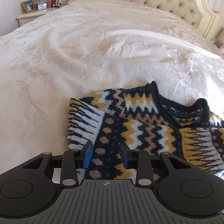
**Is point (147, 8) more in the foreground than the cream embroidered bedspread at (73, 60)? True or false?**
false

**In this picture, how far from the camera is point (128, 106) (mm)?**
238

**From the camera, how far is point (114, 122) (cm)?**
20.9

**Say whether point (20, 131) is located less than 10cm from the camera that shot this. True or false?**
false

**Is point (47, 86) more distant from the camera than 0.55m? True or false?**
false

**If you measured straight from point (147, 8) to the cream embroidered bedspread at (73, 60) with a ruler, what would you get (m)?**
1.121

